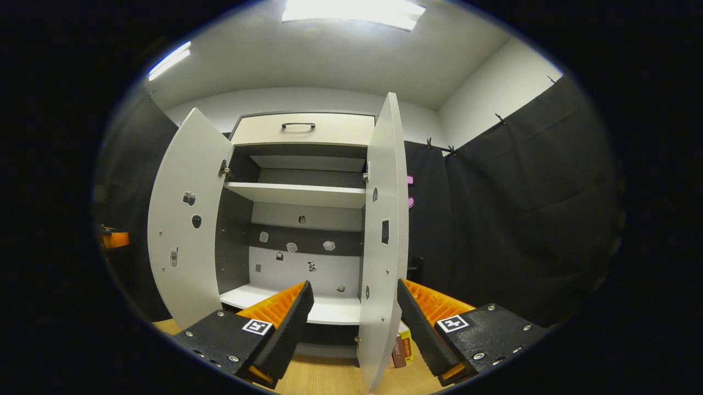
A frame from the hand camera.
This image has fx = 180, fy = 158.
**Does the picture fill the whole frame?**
No, it is a rounded fisheye view with black around the edges.

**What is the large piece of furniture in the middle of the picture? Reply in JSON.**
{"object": "cabinet"}

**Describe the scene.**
A tall white cabinet stands with both of its doors open, showing mostly bare shelves and a back panel with small patches or stickers on it. Dark curtains hang on either side, and ceiling lights shine above. Two black and orange gripper fingers with square markers reach in from the bottom.

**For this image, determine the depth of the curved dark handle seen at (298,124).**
roughly 0.535 m

